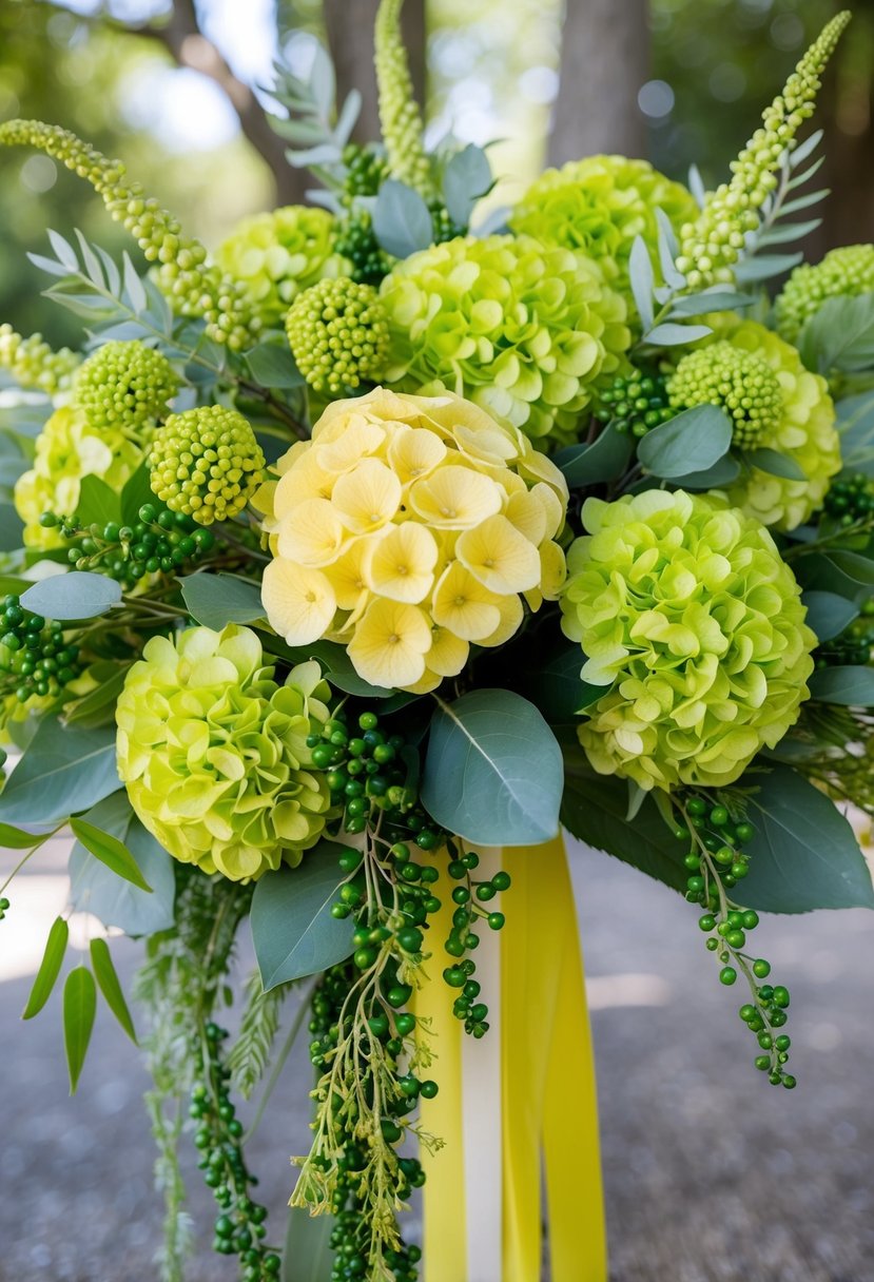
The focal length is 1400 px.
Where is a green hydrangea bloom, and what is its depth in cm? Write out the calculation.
Location: (684, 639)
Edge pixels: (659, 490), (711, 784)
Apparent size = √((711 − 659)² + (784 − 490)²) = 299 px
Physical size ≈ 14.3 cm
Depth = focal length × physical size / apparent size = 1400 × 14.3 / 299 = 67.0 cm
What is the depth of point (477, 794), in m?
0.637
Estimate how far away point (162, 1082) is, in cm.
86.5
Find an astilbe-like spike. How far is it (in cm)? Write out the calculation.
Location: (754, 171)
Edge pixels: (690, 286), (846, 10)
Apparent size = √((846 − 690)² + (286 − 10)²) = 317 px
Physical size ≈ 16.2 cm
Depth = focal length × physical size / apparent size = 1400 × 16.2 / 317 = 71.5 cm
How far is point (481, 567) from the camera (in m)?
0.628
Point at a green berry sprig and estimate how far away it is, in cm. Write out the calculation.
Location: (735, 926)
Edge pixels: (694, 795), (785, 1087)
Apparent size = √((785 − 694)² + (1087 − 795)²) = 306 px
Physical size ≈ 14.8 cm
Depth = focal length × physical size / apparent size = 1400 × 14.8 / 306 = 67.7 cm
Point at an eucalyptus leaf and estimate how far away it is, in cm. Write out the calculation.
Location: (492, 770)
Edge pixels: (465, 695), (521, 845)
Apparent size = √((521 − 465)² + (845 − 695)²) = 160 px
Physical size ≈ 7.3 cm
Depth = focal length × physical size / apparent size = 1400 × 7.3 / 160 = 63.9 cm
